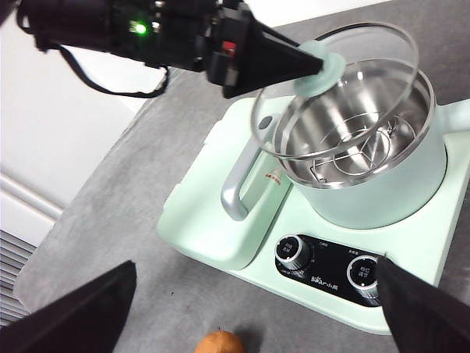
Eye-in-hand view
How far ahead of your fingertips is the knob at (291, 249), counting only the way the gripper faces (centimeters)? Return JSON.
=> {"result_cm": 21.5}
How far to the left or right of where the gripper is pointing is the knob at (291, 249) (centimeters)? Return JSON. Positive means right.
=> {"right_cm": 3.7}
